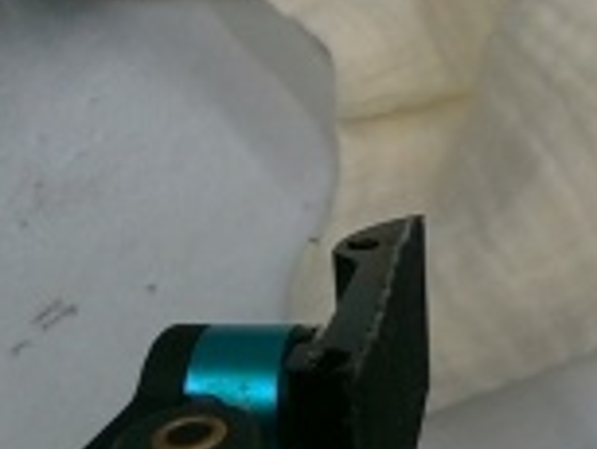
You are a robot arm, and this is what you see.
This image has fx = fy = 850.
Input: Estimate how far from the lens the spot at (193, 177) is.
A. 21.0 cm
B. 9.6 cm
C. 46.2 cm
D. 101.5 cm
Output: A
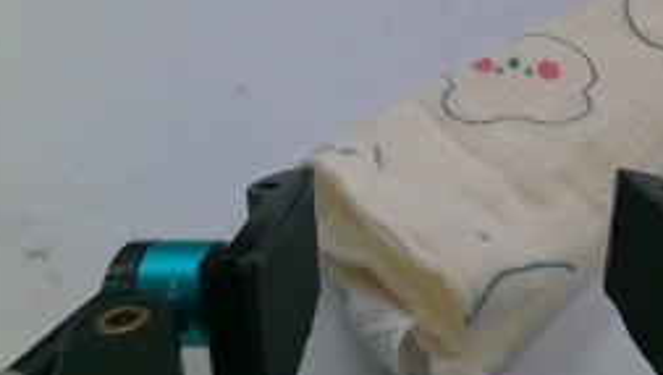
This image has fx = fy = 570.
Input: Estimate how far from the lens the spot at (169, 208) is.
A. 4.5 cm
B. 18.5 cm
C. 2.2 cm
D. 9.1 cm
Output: B
